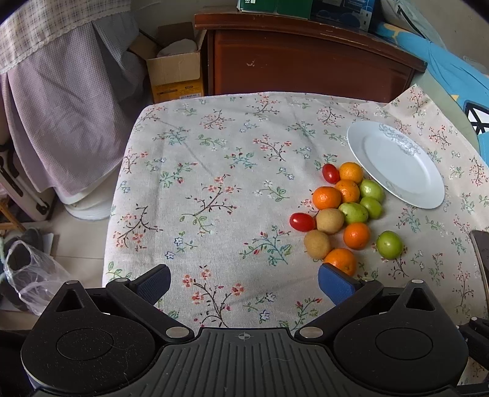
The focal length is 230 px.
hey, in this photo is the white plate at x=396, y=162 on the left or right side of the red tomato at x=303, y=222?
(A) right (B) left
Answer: A
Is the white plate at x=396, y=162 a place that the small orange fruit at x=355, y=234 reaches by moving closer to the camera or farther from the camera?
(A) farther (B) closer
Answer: A
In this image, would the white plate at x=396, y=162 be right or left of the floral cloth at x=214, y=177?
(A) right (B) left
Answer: A
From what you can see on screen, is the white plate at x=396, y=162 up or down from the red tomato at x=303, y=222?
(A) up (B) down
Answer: A
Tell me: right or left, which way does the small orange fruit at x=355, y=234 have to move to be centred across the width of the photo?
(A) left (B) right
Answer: A
